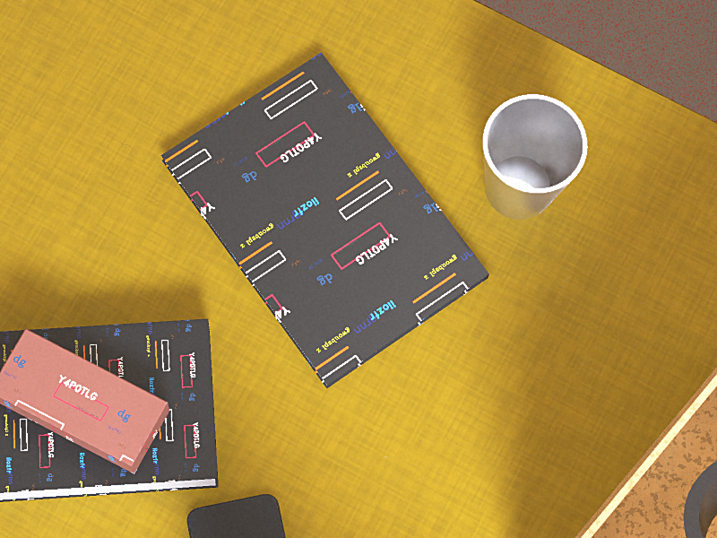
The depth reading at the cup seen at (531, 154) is 1.51 m.
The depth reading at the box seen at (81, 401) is 1.38 m.
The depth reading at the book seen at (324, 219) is 1.49 m.
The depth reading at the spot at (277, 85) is 1.52 m.
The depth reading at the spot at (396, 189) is 1.50 m.
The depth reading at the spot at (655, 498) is 1.45 m.
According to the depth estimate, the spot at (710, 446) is 1.46 m from the camera.
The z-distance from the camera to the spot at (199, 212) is 1.50 m.
